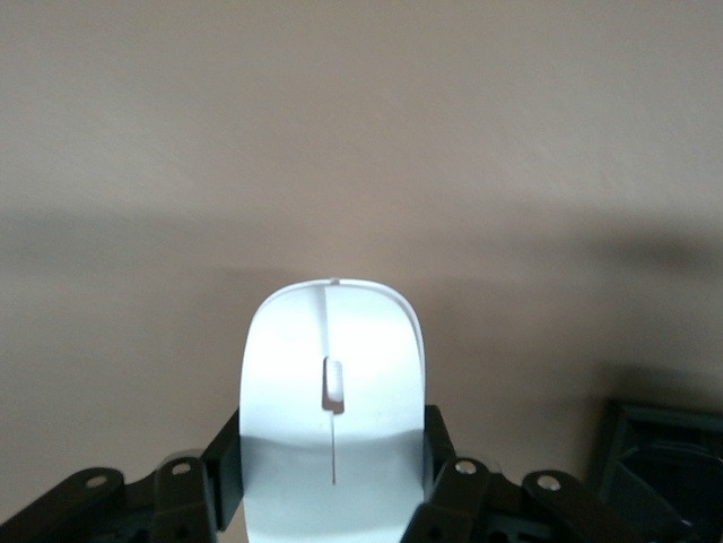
[INFO] the surface at (x=140, y=379)-the surface at (x=398, y=488) closer to camera: the surface at (x=398, y=488)
[INFO] closest to lens, the surface at (x=188, y=19) or the surface at (x=532, y=439): the surface at (x=188, y=19)
[INFO] the surface at (x=45, y=24) z distance from camera: 8 inches
[INFO] distance between the surface at (x=398, y=488) and the surface at (x=140, y=379): 6 inches
[INFO] depth reading for the surface at (x=365, y=59): 8 inches
[INFO] viewer distance to the surface at (x=621, y=414): 8 inches
[INFO] direct distance the surface at (x=365, y=59)–the surface at (x=188, y=19): 3 inches
